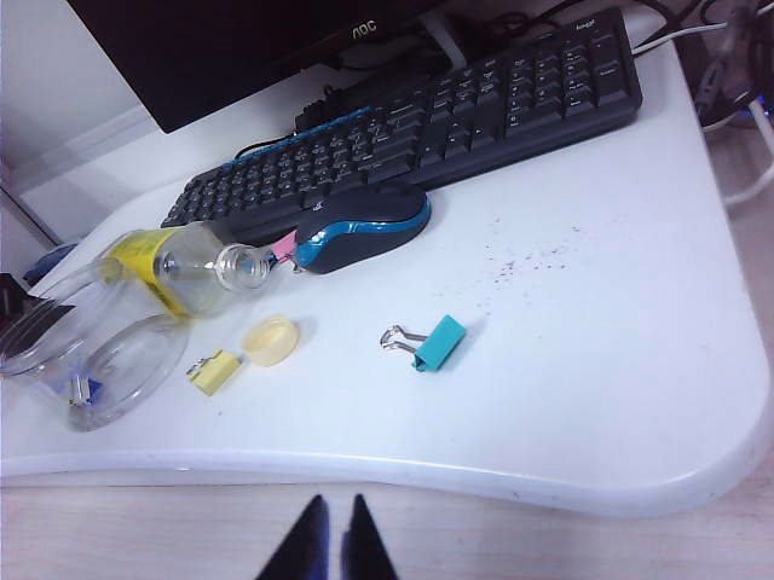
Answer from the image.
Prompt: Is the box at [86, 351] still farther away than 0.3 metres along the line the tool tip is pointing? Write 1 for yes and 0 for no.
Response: 0

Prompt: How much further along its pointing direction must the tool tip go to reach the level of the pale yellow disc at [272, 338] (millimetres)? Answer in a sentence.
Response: Only counting the approach direction, the pale yellow disc at [272, 338] is forward of the fingertip plane by 193 millimetres.

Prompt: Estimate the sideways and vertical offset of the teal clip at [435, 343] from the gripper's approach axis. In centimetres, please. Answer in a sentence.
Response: To center the teal clip at [435, 343] on the tool axis, the gripper moves 2.5 centimetres right and 6.8 centimetres down.

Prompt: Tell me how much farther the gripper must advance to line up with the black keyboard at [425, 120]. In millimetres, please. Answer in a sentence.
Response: Along the gripper's pointing direction, the black keyboard at [425, 120] lies ahead of the fingertips by 369 millimetres.

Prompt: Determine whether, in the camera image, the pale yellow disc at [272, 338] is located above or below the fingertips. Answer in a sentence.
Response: In the camera image, the pale yellow disc at [272, 338] is above the fingertips.

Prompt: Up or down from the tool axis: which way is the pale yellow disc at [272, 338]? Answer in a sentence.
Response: In the end effector's frame, the vertical direction toward the pale yellow disc at [272, 338] is down.

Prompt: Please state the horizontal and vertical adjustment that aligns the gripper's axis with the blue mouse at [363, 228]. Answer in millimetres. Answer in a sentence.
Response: The alignment correction needed for the blue mouse at [363, 228] in gripper coordinates is 15 millimetres left and 66 millimetres down.

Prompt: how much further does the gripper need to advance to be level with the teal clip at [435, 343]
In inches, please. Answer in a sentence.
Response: The forward offset of the teal clip at [435, 343] from the gripper's fingertips along the approach axis is 5.3 inches.

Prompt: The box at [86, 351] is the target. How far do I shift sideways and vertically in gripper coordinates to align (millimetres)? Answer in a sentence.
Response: The in-plane displacement from the gripper axis to the box at [86, 351] amounts to 180 millimetres left and 125 millimetres down.

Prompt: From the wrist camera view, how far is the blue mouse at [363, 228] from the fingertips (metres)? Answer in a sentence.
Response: The distance separating the blue mouse at [363, 228] from the fingertips is 0.258 metres.

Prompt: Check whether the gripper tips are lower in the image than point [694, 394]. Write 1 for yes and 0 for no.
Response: 1.

